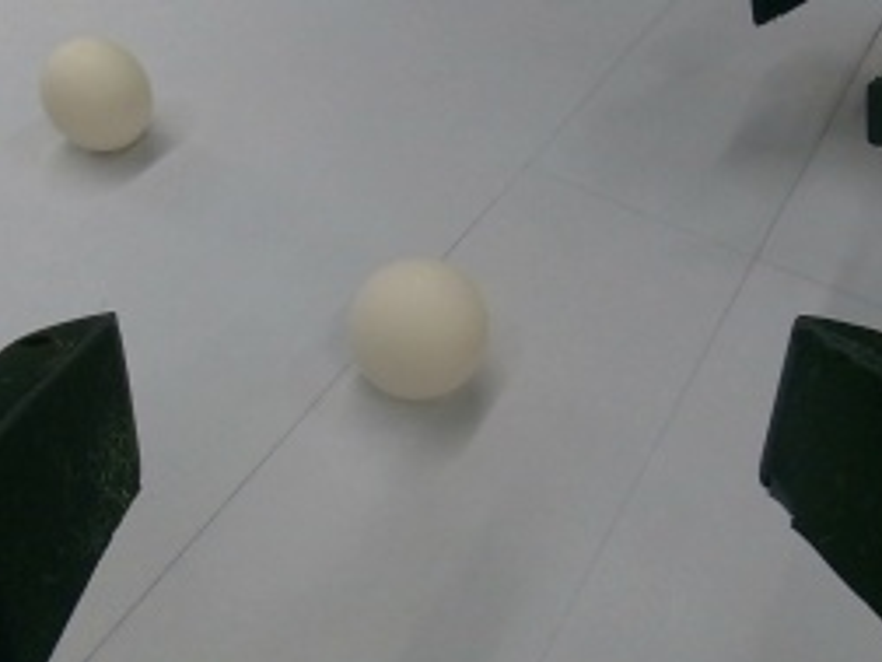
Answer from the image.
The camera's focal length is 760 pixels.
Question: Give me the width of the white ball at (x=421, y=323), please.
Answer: It measures about 1.4 in.

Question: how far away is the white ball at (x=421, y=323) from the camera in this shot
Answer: Around 8.0 in.

